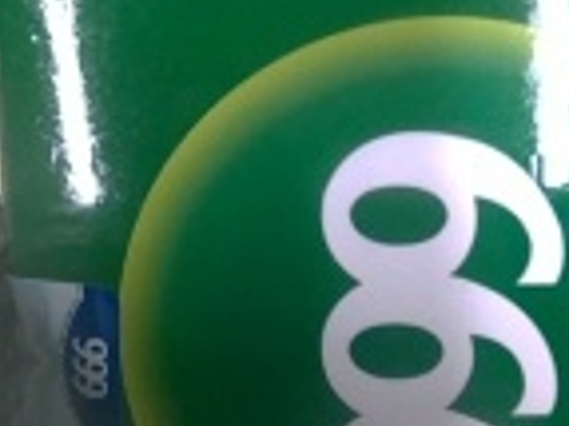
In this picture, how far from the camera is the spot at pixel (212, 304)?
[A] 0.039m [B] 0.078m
[B]
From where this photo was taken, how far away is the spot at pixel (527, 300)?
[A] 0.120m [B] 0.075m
[B]
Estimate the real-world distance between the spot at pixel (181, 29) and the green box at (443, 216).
0.028m
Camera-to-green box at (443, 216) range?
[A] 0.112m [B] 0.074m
[B]
